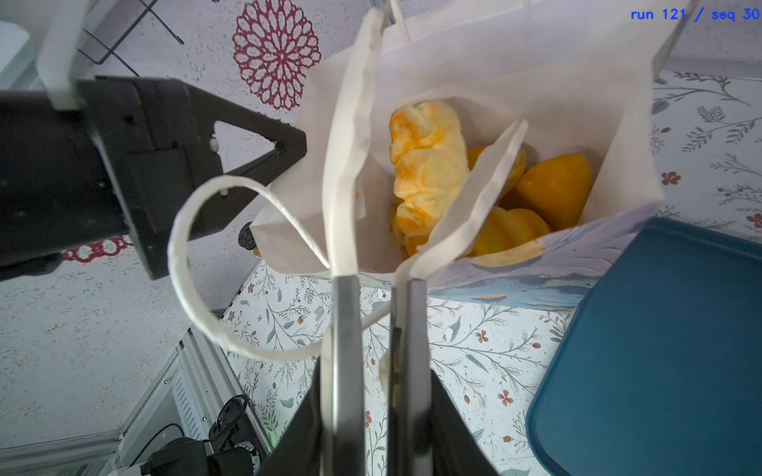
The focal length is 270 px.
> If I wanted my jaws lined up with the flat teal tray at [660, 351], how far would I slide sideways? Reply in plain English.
The left/right gap between the gripper fingers and the flat teal tray at [660, 351] measures 10.5 inches to the right.
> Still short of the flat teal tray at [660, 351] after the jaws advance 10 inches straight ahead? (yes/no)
No.
